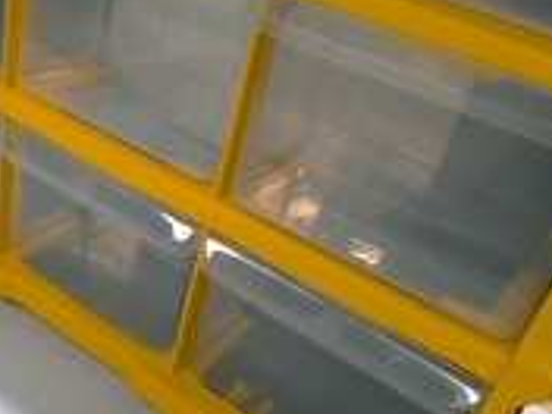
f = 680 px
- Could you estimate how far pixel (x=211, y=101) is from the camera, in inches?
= 10.2
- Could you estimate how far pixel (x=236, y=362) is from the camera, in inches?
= 11.6
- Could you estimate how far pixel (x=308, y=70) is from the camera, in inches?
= 9.2
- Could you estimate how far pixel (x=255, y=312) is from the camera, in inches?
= 11.1
